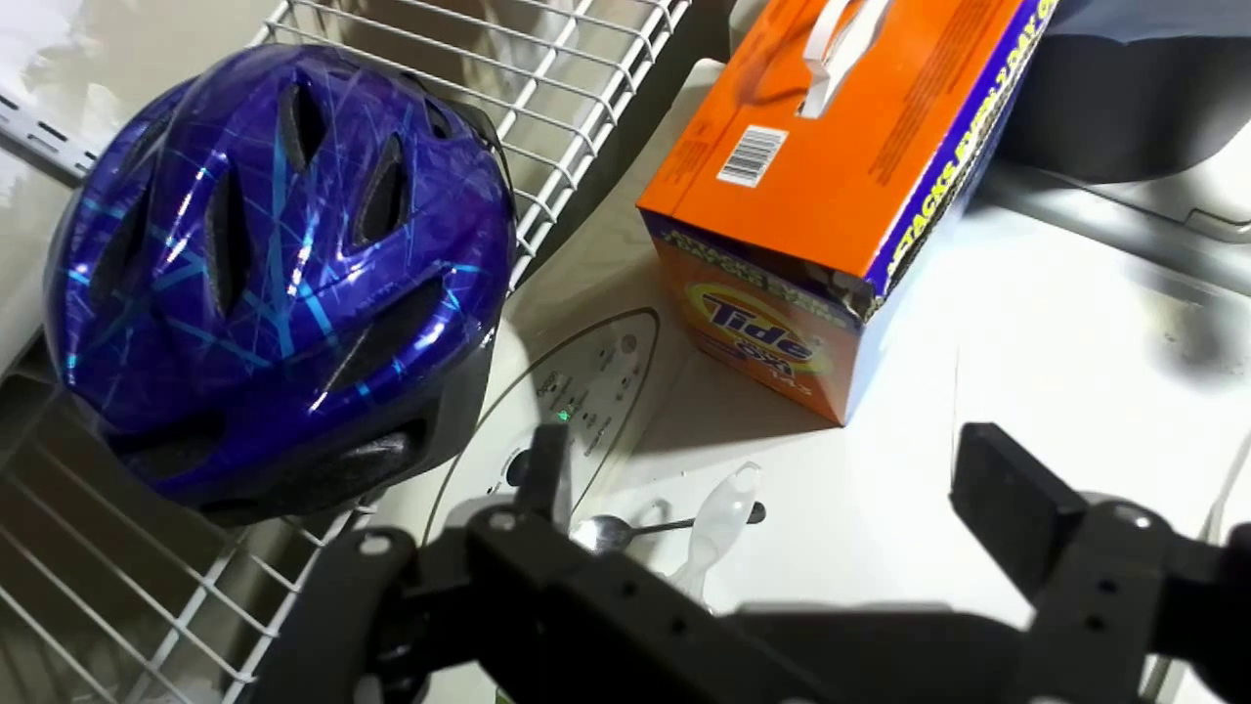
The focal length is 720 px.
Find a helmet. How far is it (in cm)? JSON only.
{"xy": [283, 284], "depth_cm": 27.7}
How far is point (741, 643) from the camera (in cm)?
7.8
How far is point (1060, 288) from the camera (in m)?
0.630
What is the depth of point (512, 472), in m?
0.600
